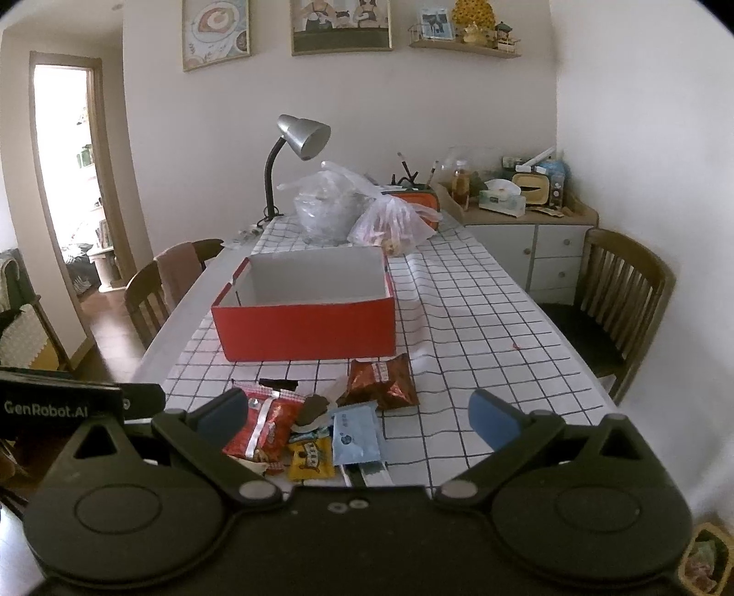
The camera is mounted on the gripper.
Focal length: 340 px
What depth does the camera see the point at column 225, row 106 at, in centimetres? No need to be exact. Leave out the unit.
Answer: 106
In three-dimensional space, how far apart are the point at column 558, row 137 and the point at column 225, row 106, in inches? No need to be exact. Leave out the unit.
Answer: 55
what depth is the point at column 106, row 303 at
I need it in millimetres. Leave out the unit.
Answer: 2485
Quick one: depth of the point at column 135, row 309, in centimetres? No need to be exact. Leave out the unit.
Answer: 81
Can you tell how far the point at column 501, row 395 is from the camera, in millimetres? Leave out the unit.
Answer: 432
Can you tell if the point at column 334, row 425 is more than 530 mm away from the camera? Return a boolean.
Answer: false
